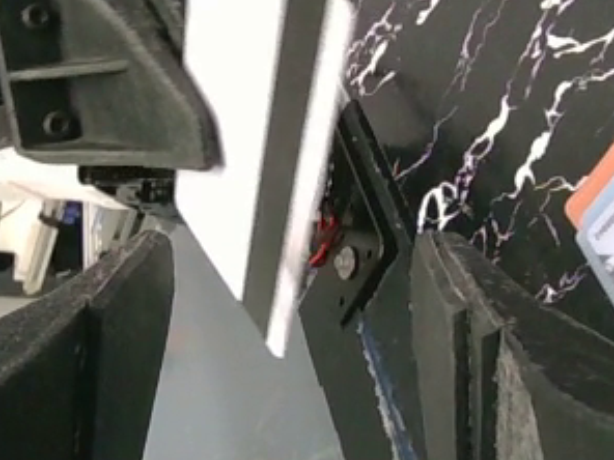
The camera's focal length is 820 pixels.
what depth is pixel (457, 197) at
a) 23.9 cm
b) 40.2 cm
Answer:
b
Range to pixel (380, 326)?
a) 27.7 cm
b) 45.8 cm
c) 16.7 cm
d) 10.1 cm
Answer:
b
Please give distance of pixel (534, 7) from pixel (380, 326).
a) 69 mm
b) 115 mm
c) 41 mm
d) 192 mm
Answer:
d
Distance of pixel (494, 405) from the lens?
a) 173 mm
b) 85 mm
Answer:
b
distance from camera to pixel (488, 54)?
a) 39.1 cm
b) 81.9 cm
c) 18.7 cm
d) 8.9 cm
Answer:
a
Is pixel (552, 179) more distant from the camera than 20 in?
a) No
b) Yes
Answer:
a
